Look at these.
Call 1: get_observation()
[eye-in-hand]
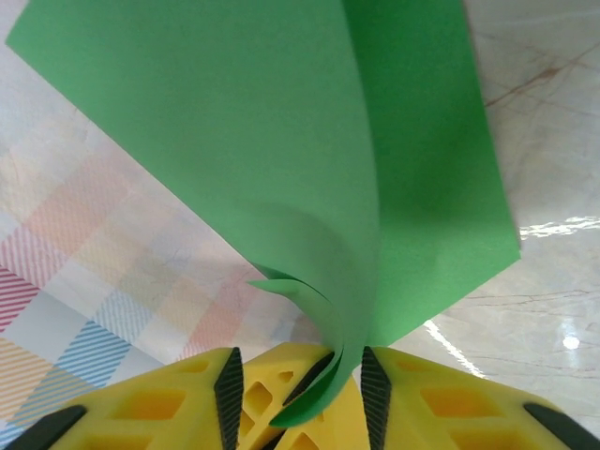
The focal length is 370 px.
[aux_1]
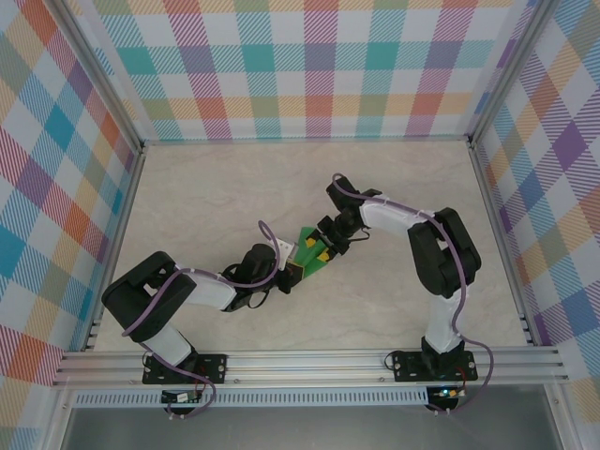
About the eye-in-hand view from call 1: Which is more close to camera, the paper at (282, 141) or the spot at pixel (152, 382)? spot at pixel (152, 382)
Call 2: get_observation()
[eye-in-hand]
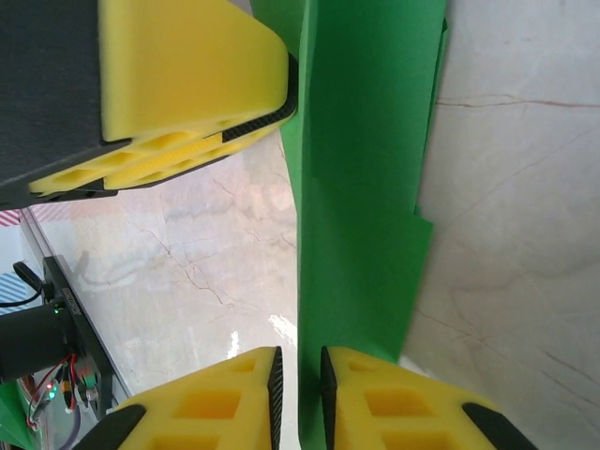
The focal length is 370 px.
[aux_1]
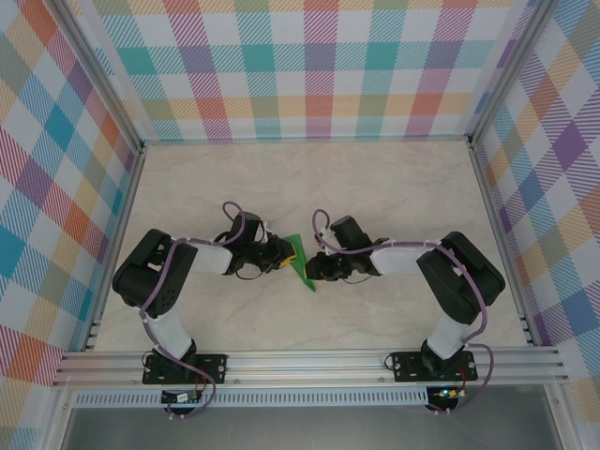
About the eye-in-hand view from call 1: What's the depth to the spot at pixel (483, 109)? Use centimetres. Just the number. 6.8
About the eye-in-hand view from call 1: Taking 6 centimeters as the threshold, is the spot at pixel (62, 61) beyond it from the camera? yes
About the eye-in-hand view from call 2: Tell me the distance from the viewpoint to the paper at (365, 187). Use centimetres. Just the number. 9.6
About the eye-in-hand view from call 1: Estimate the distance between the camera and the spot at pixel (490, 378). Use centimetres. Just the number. 15.5
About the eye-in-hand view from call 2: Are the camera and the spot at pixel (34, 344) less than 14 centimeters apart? no
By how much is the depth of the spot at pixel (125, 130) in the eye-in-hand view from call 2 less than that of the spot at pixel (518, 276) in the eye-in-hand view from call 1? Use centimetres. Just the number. 3.5
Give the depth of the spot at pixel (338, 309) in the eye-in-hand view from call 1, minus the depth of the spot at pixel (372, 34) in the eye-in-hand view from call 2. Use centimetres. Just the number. 5.9
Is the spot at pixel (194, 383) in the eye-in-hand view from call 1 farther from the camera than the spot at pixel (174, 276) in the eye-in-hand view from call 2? no
